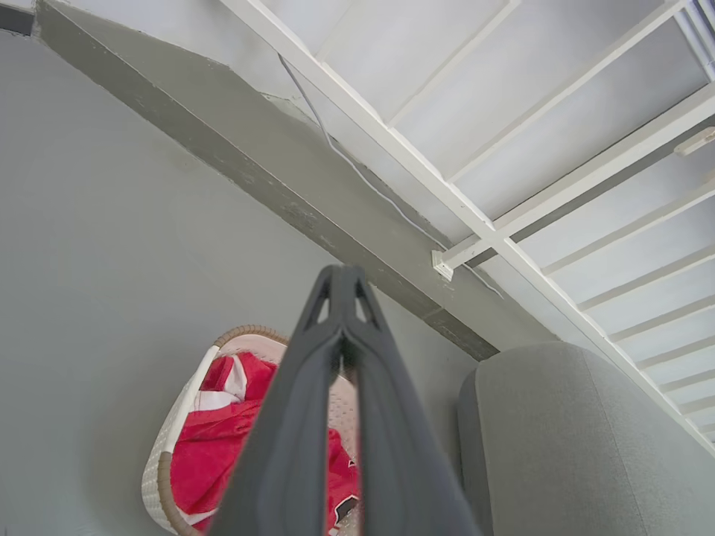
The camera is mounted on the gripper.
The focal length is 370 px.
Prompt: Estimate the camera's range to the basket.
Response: About 30.6 centimeters.

